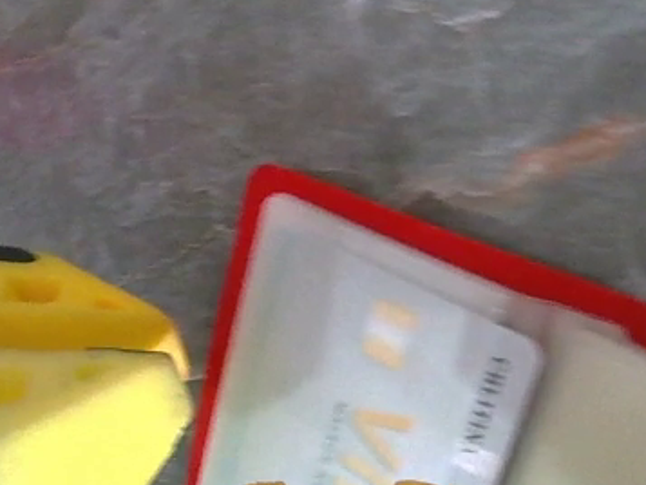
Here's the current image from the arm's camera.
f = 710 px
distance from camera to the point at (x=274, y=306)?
around 5.8 inches
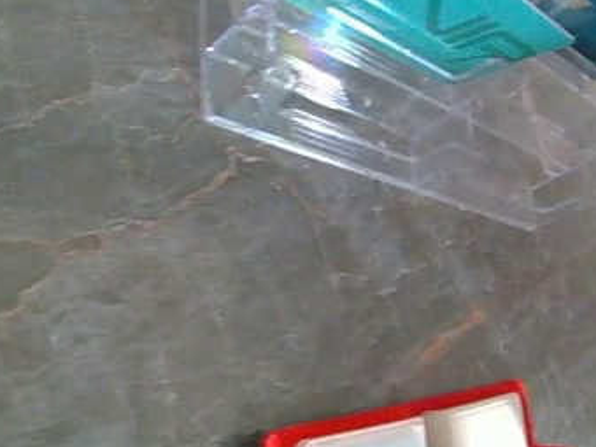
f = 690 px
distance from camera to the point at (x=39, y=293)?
around 6.4 inches
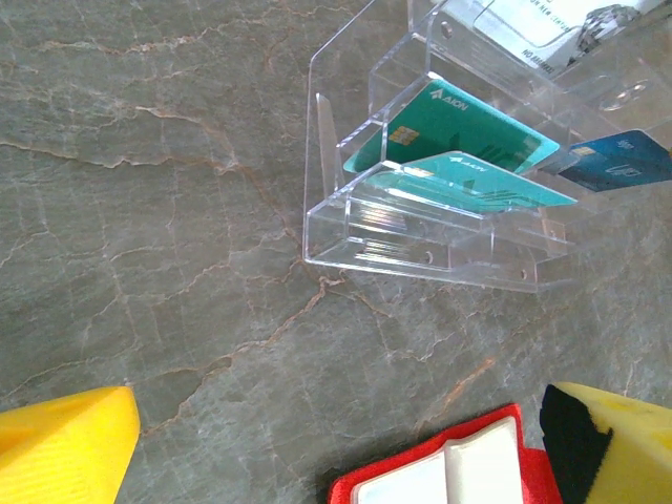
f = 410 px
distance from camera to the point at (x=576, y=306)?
around 13.1 inches
